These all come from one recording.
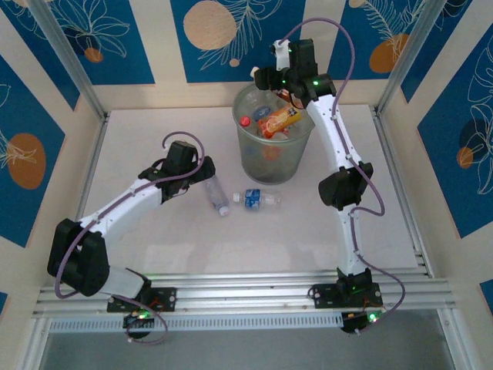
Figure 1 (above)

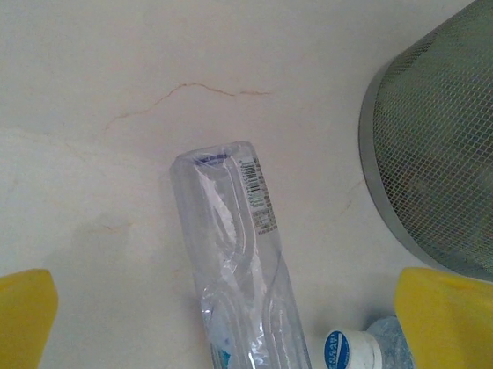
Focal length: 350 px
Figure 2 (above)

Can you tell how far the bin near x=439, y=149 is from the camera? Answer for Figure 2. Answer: 22.1 cm
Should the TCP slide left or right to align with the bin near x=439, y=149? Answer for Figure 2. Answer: right
